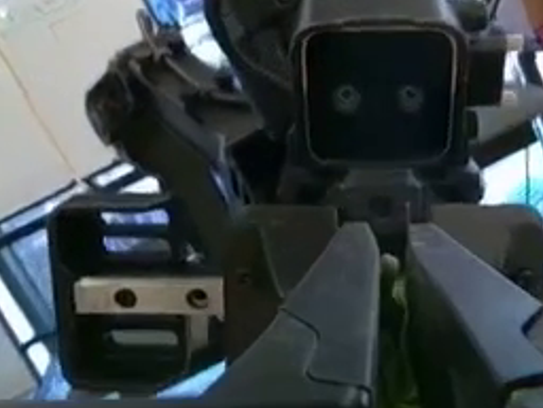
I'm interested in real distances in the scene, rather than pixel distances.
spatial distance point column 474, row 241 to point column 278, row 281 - 5.0 cm
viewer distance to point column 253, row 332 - 18.2 cm
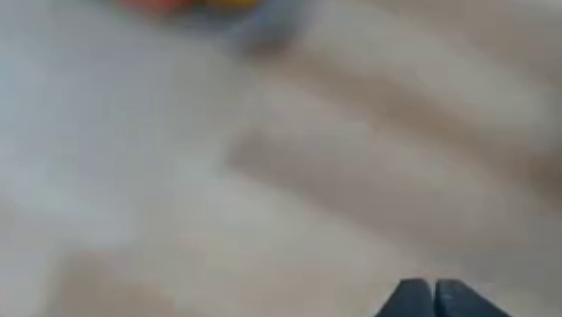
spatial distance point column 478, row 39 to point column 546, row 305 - 11.5 cm
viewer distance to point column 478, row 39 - 26.4 cm
